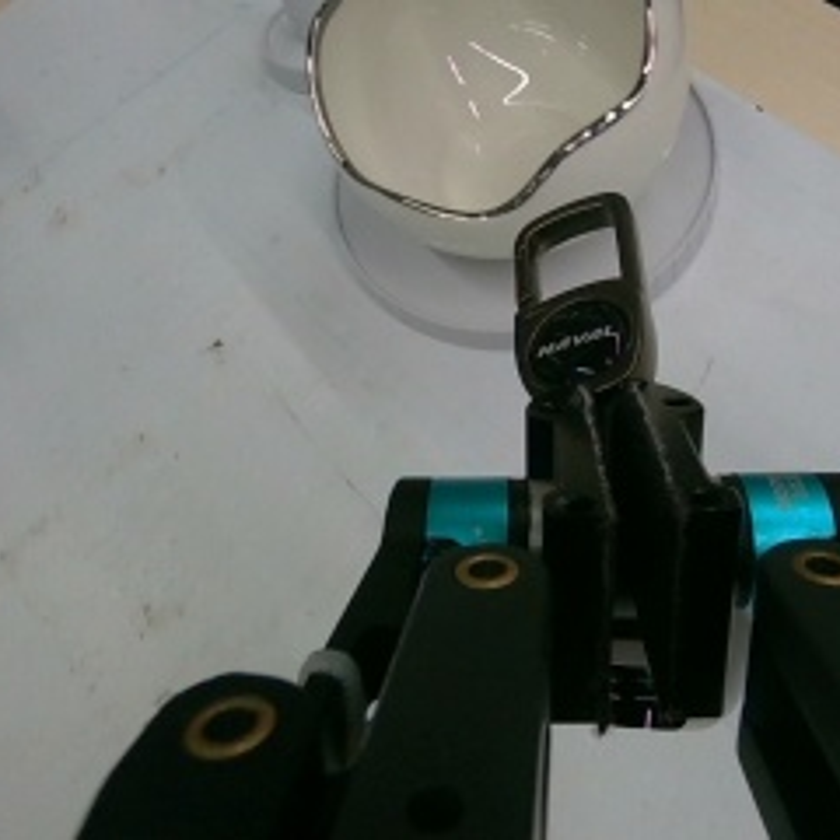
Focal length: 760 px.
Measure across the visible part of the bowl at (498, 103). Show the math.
Actual size ≈ 12.4 cm
Opposite edges: (320, 129), (677, 129)
Size in the image = 677 − 320 = 357 px
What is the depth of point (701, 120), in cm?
32.4
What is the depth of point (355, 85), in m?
0.284
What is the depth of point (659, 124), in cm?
24.9
